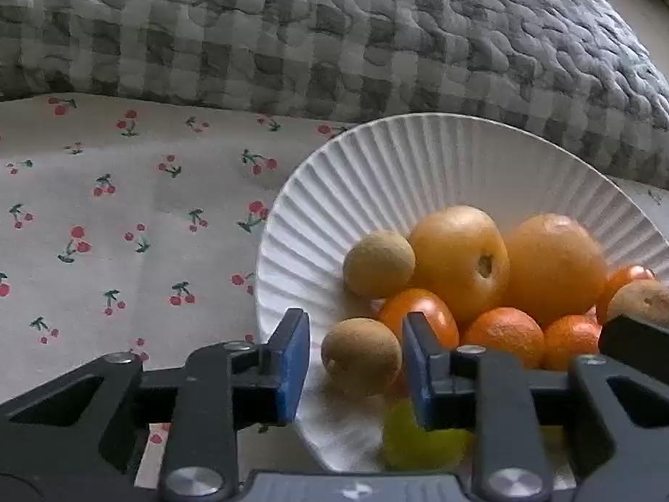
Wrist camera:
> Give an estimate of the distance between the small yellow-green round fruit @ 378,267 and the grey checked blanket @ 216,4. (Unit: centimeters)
roughly 17.1 cm
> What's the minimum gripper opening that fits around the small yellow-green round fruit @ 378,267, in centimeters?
roughly 2.8 cm
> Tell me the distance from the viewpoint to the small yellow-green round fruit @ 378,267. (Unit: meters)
roughly 0.202 m
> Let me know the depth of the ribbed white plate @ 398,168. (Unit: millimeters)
roughly 255 mm
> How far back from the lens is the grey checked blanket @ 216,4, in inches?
roughly 10.8 in
